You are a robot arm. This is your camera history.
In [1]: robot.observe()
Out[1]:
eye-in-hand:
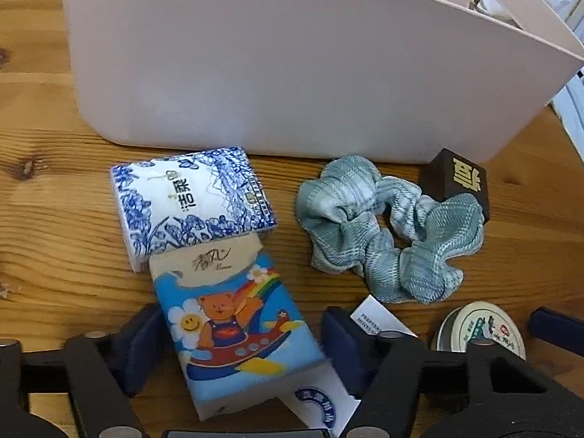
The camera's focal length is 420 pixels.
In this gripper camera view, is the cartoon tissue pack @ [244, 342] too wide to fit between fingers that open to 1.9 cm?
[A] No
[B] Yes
[B] Yes
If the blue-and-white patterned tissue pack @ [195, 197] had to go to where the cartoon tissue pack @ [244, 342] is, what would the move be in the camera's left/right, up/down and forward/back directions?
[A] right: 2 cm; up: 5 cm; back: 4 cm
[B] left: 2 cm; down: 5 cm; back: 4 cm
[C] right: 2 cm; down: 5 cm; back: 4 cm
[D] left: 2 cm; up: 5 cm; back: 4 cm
[C] right: 2 cm; down: 5 cm; back: 4 cm
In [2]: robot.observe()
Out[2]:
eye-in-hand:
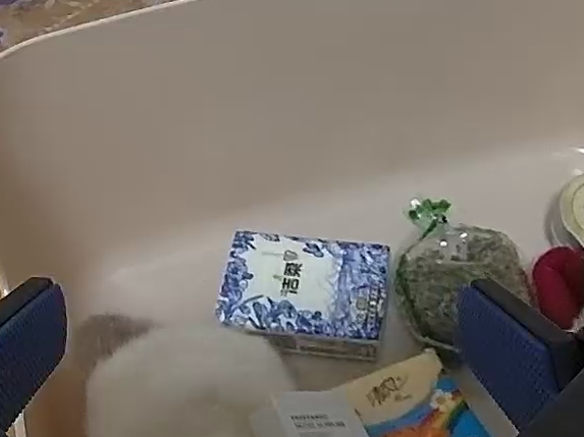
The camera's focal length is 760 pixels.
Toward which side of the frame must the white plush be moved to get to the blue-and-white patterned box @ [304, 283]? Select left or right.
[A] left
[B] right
[B] right
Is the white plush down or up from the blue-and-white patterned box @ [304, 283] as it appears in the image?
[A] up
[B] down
[B] down
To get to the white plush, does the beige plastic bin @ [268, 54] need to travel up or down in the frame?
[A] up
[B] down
[B] down
